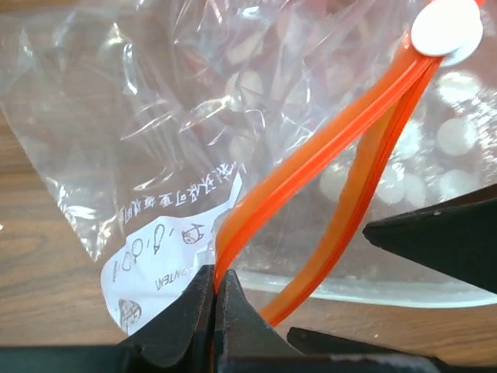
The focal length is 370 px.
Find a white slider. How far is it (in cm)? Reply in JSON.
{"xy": [446, 29], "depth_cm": 9.4}
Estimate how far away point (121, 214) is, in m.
0.281
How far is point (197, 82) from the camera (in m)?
0.282
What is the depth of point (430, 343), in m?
0.320
